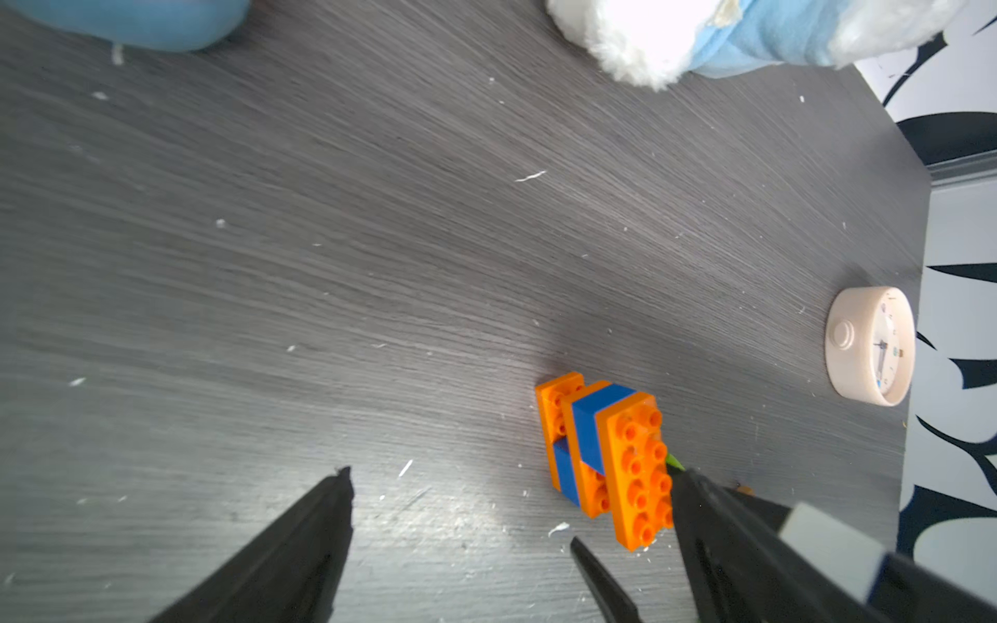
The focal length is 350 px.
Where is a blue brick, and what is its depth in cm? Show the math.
Position in the image: (562, 455)
Endpoints: (559, 439), (571, 501)
Span in pixels = sqrt((571 - 559)**2 + (501 - 439)**2) = 63 px
Real span ~ 3.6 cm
Distance from the camera = focal length * real span / span in pixels = 350 * 3.6 / 63 = 20.0 cm
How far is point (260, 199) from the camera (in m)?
0.16
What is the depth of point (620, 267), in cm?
25.3
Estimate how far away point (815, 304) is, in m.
0.39
